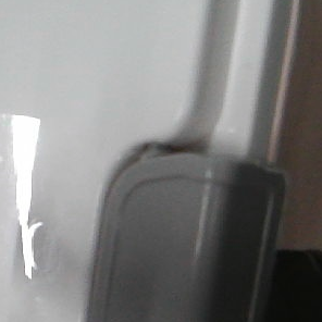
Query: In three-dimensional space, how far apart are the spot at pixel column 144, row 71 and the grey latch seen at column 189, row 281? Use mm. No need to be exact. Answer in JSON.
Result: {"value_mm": 42}
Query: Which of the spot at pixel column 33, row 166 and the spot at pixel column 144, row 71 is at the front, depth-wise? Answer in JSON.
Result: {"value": "spot at pixel column 144, row 71"}
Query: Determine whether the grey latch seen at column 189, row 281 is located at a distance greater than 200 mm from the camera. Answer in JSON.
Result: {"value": false}
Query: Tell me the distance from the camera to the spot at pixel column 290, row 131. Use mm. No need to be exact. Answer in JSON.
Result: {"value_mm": 141}
